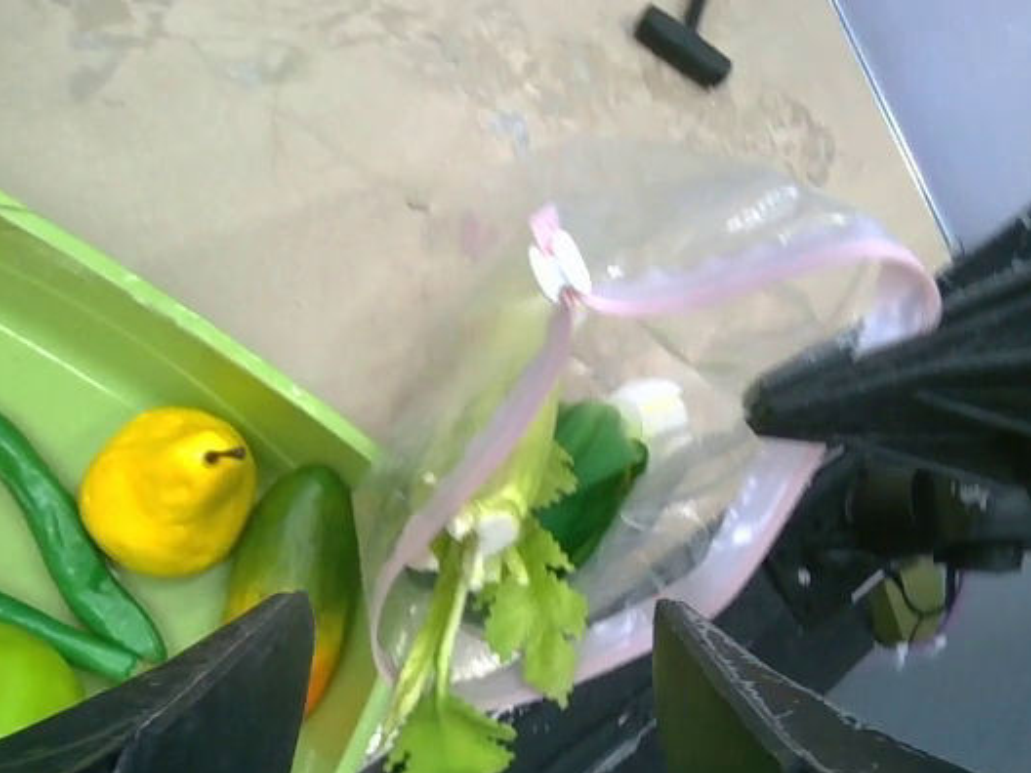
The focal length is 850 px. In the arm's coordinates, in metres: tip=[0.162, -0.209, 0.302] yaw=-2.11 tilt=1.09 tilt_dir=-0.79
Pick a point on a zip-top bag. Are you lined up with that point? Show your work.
Zip-top bag: at (577, 492)
Going straight down, the gripper lands at: (247, 629)
Offset right in the image: about 0.070 m
Offset up in the image: about 0.042 m
Image right, in the arm's axes = (cos(yaw), sin(yaw)) = (cos(-2.11), sin(-2.11)) = (-0.513, -0.858)
Image up, in the arm's axes = (-sin(yaw), cos(yaw)) = (0.858, -0.513)
Move = offset right * image right + offset up * image up = 0.070 * (-0.513, -0.858) + 0.042 * (0.858, -0.513) = (0.000, -0.082) m
New position = tip + move = (0.162, -0.209) + (0.000, -0.082) = (0.162, -0.291) m
Length of the move = sqrt(0.000^2 + (-0.082)^2) = 0.082 m
Lined up (within 0.02 m)? 0.082 >= 0.02, so no
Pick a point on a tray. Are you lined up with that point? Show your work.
Tray: at (8, 307)
Going straight down, the gripper lands at: (247, 629)
Offset right in the image: about -0.116 m
Offset up in the image: about 0.141 m
Image right, in the arm's axes = (cos(yaw), sin(yaw)) = (cos(-2.11), sin(-2.11)) = (-0.513, -0.858)
Image up, in the arm's axes = (-sin(yaw), cos(yaw)) = (0.858, -0.513)
Move = offset right * image right + offset up * image up = -0.116 * (-0.513, -0.858) + 0.141 * (0.858, -0.513) = (0.180, 0.027) m
New position = tip + move = (0.162, -0.209) + (0.180, 0.027) = (0.342, -0.182) m
Length of the move = sqrt(0.180^2 + 0.027^2) = 0.182 m
Lined up (within 0.02 m)? 0.182 >= 0.02, so no
